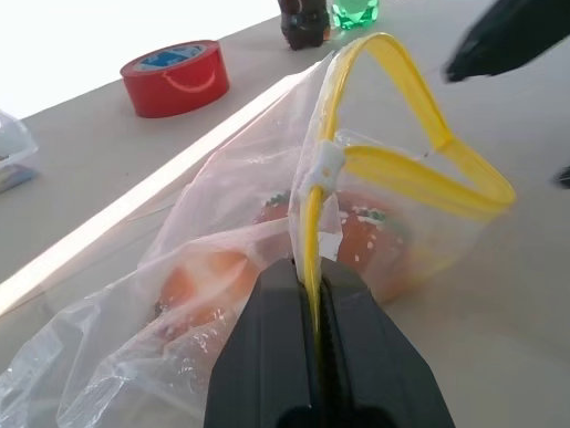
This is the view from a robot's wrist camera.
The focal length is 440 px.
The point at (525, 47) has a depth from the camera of 6.5 in.
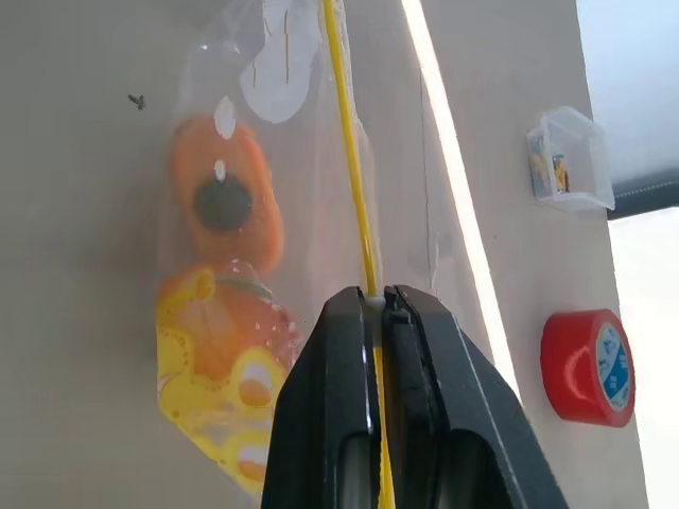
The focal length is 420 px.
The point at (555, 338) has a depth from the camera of 16.2 in.
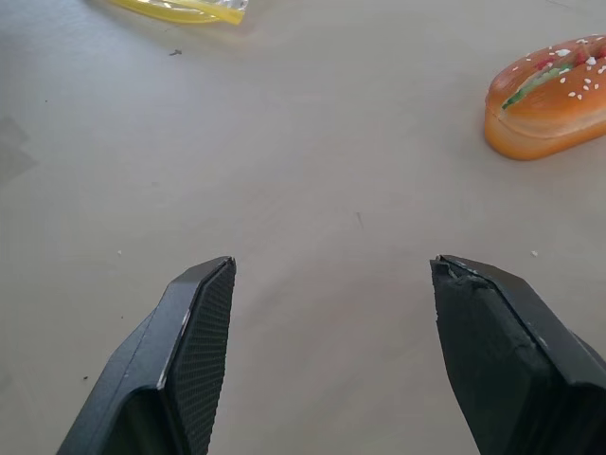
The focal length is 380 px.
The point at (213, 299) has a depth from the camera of 3.2 in.
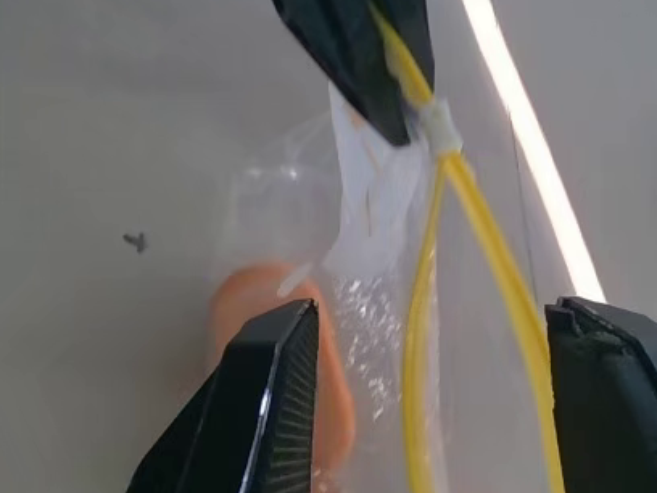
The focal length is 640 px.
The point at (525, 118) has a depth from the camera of 15.6 in.
